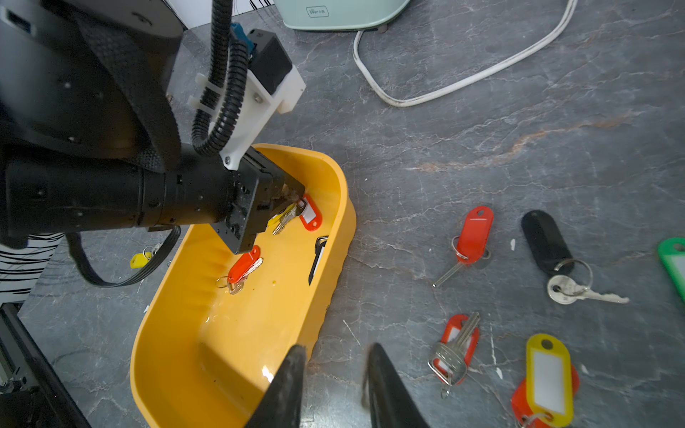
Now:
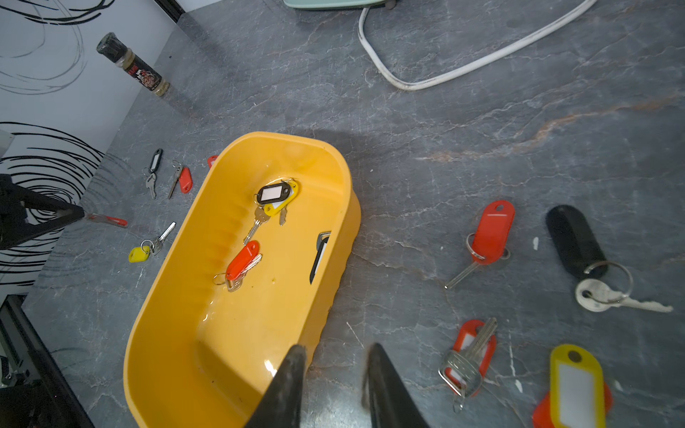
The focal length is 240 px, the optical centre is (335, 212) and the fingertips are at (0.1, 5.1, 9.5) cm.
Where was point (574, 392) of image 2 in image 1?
[547, 376]
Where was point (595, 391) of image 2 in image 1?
[565, 374]
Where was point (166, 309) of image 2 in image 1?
[170, 313]
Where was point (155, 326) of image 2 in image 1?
[159, 329]
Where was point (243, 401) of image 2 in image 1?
[245, 398]
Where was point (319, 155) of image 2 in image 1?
[318, 165]
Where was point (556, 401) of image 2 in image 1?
[532, 385]
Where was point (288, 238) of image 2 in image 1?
[288, 242]
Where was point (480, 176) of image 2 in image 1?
[463, 185]
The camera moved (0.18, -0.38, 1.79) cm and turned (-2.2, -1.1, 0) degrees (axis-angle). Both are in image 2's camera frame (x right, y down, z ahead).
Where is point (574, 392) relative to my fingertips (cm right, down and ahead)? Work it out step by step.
In image 1: (547, 376)
Lens distortion: small
Corrected for the turn = (547, 376) rotated by (2.2, 1.1, 0) degrees = (550, 365)
Disparity in y = 365 − 392 = -27 px
Pixels from centre = 365 − 212 = 153 px
Depth = (focal length × move down − pixels from centre × move ahead) ÷ disparity = (240 × (-0.38) − 153 × 1.79) ÷ (-27) = (-91.2 − 273.87) ÷ (-27) = -365.07 ÷ (-27) = 13.5 cm
Right of the camera ≈ 13.5 cm
Down from the camera ≈ 9.4 cm
From the fingertips = (right, down, depth) − fingertips = (13.5, 9.4, 13.5) − (0.1, 5.1, 9.5) = (13.4, 4.3, 4.0) cm
Between the fingers? no
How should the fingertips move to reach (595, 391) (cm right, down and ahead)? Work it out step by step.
In image 1: (565, 374)
Lens distortion: small
Corrected for the turn = (565, 374) rotated by (2.2, 1.1, 0) degrees = (568, 364)
Disparity in x = 568 − 595 = -27 px
Pixels from centre = 568 − 335 = 233 px
Depth = (focal length × move right − pixels from centre × move ahead) ÷ disparity = (240 × 0.18 − 233 × 1.79) ÷ (-27) = (43.2 − 417.07) ÷ (-27) = -373.87 ÷ (-27) = 13.8 cm
Right of the camera ≈ 15.0 cm
Down from the camera ≈ 9.6 cm
From the fingertips = (right, down, depth) − fingertips = (15.0, 9.6, 13.8) − (0.1, 5.1, 9.5) = (14.9, 4.5, 4.3) cm
Between the fingers? no
